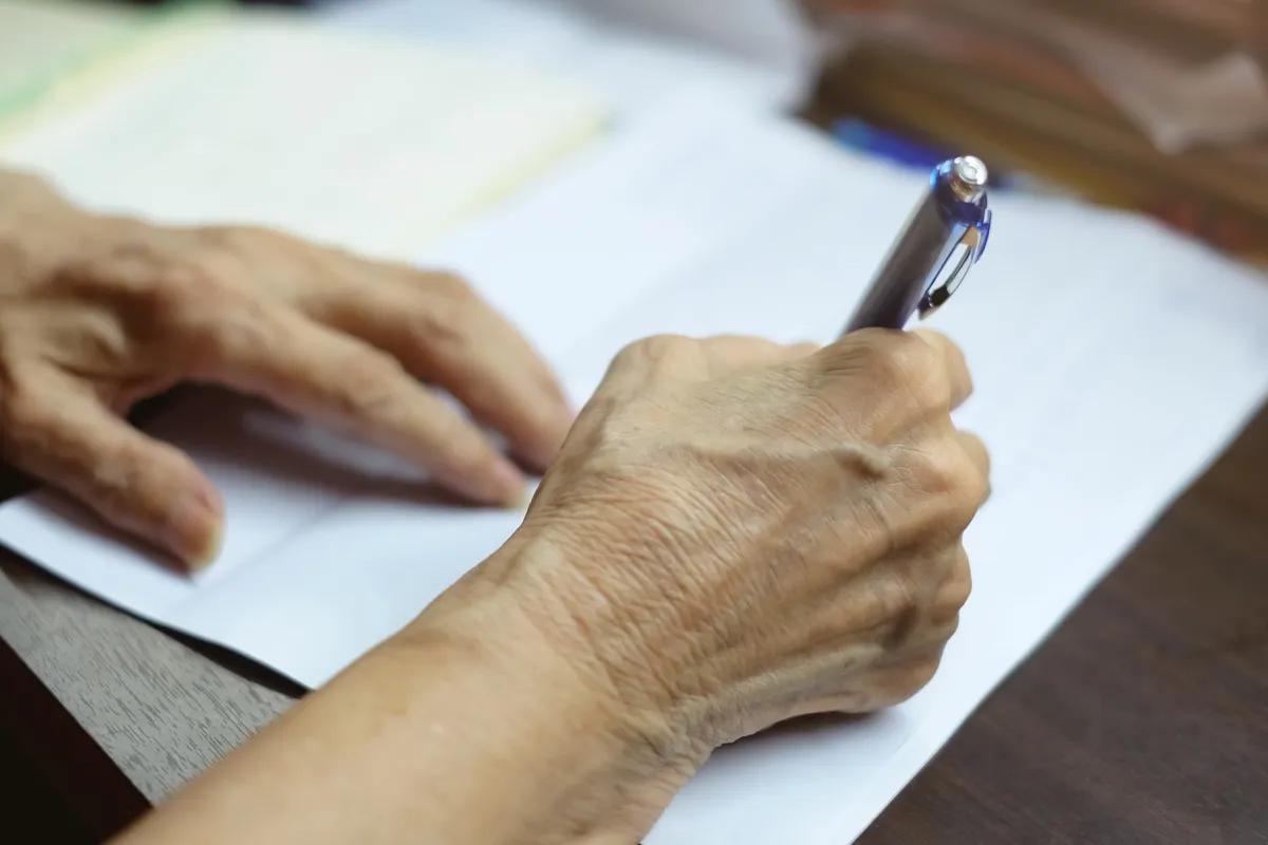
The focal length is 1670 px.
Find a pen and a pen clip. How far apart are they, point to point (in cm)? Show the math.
Pen: at (931, 248), depth ≈ 35.0 cm
Pen clip: at (959, 267), depth ≈ 35.7 cm
Offset across the image ≈ 0.8 cm
Depth offset = 35.7 − 35.0 = 0.7 cm
Straight-line distance = √(offset across the image² + depth offset²) = √(0.8² + 0.7²) = 1.1 cm
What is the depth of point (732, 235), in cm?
53.4
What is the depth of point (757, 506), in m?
0.349
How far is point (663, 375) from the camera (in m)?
0.379
